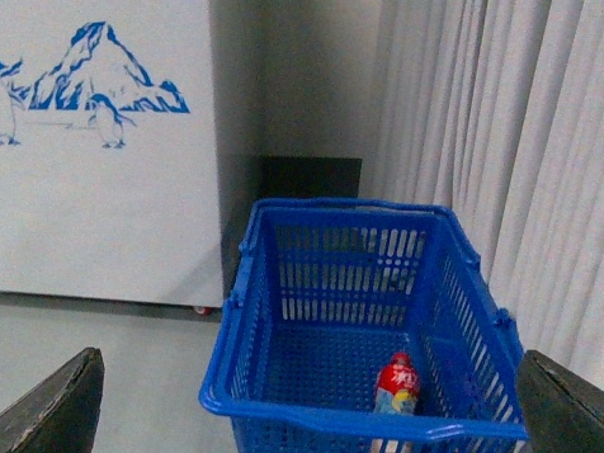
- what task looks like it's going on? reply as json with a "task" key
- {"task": "probably picking an item out of a crate or placing it in"}
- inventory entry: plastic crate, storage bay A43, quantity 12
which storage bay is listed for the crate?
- bay A43
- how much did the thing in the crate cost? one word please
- unknown
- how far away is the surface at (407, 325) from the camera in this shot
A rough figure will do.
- 838 millimetres
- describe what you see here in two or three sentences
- a blue plastic crate sits in the middle of the view with a single small item inside it. to the left is a big white panel with a blue drawing on it, and a pale pleated curtain hangs on the right. dark gripper fingers poke in from both lower edges.
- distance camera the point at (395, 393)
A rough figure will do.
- 672 millimetres
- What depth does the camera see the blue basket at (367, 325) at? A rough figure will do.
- 854 millimetres
